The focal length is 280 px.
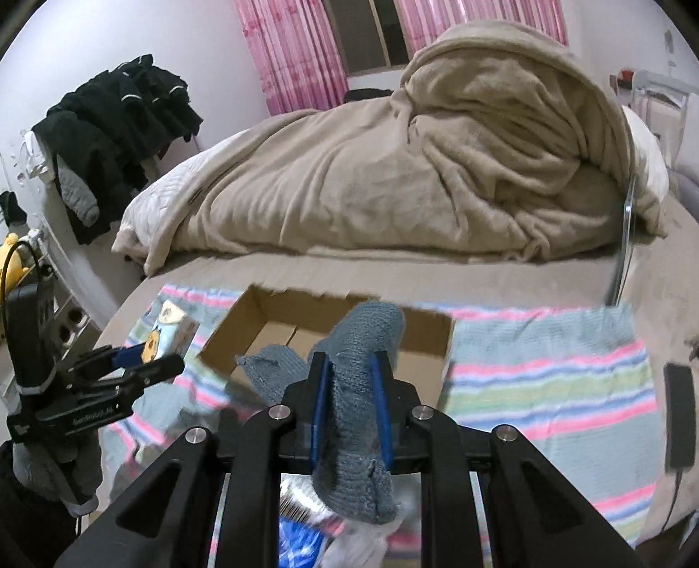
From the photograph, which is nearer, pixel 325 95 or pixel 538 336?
pixel 538 336

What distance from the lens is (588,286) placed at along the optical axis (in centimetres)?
32.9

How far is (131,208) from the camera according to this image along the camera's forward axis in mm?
591

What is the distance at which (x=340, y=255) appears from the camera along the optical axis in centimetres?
50.4

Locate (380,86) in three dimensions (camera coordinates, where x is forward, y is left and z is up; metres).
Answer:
(2.189, -0.297, 1.917)

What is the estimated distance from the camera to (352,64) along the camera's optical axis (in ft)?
6.95

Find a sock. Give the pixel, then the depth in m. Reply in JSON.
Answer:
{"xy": [358, 424], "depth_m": 0.092}

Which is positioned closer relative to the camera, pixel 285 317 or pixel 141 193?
pixel 285 317

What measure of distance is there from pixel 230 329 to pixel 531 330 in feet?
1.21

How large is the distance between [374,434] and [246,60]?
330.3cm

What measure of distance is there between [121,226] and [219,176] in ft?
1.24

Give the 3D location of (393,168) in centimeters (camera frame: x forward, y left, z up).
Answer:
(41.7, -7.0, 18.5)

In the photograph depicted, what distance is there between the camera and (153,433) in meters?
0.29

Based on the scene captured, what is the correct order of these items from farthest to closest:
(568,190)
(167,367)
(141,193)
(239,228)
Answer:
(141,193) > (239,228) > (568,190) > (167,367)

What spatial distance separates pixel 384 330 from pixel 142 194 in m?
0.82

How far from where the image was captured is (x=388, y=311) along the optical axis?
0.14 m

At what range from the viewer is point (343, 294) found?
0.44 meters

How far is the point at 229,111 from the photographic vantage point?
6.814 ft
